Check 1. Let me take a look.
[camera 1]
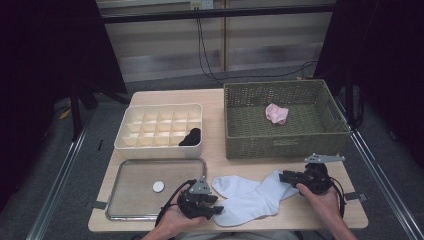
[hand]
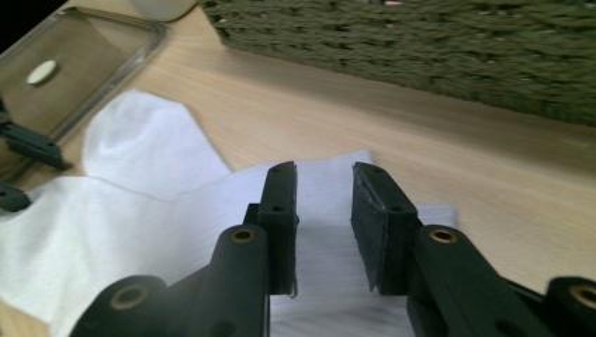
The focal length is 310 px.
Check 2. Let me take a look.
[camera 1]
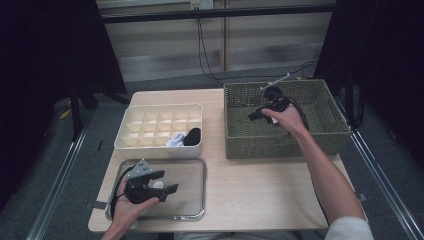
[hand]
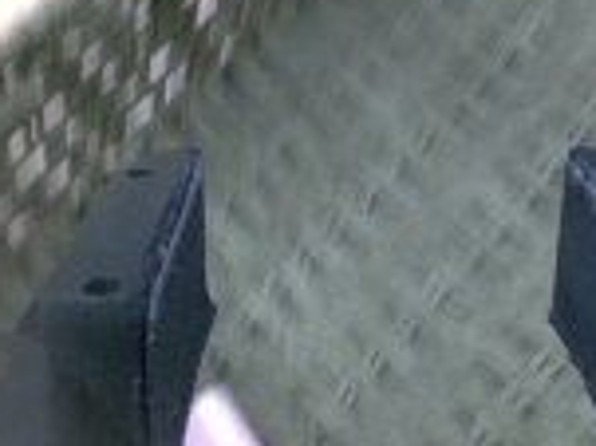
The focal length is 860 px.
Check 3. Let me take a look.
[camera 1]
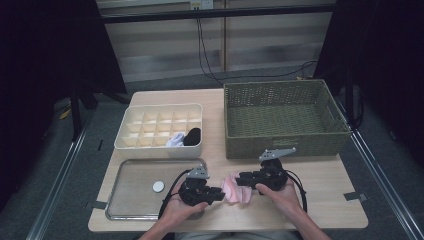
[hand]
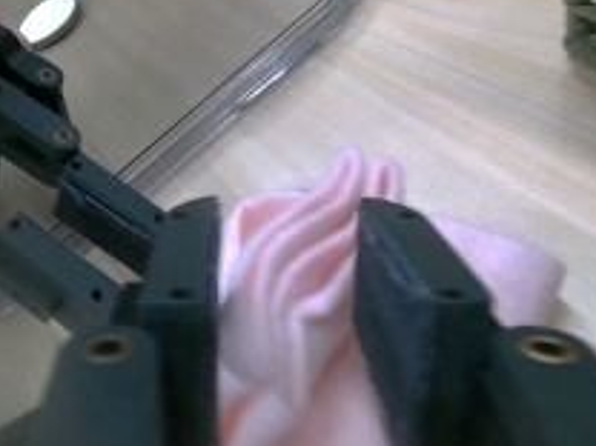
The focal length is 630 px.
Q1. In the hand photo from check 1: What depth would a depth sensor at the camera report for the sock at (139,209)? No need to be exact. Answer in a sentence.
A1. That's 18 cm.

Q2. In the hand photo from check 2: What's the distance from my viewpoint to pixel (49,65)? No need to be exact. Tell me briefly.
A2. Roughly 18 cm from the viewpoint.

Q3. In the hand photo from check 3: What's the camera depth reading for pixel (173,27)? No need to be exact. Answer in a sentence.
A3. It's roughly 27 cm from the lens.

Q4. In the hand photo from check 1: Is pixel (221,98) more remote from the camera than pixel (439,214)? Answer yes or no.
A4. yes

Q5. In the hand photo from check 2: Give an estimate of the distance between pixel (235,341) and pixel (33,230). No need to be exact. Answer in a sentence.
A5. It comes to 6 cm.

